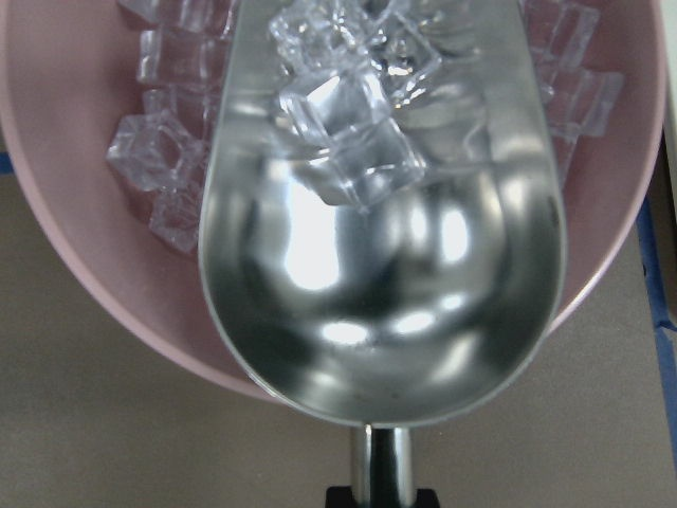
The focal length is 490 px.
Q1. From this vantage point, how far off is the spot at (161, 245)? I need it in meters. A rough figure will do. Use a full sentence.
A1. From the viewpoint of this photo, the spot at (161, 245) is 0.18m away.

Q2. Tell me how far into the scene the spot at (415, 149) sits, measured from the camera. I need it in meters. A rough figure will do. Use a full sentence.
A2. The estimated depth of the spot at (415, 149) from the camera is 0.17m.

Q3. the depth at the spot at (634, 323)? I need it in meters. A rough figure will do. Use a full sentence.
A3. The camera sees the spot at (634, 323) at a depth of 0.26m.

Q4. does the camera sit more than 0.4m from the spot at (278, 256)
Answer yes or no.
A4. no

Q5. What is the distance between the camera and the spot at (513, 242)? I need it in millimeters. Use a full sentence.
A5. From the viewpoint of this photo, the spot at (513, 242) is 155mm away.

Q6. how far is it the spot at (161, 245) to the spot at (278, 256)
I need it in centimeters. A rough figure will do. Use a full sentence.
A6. The 3D distance between the spot at (161, 245) and the spot at (278, 256) comes to 5cm.

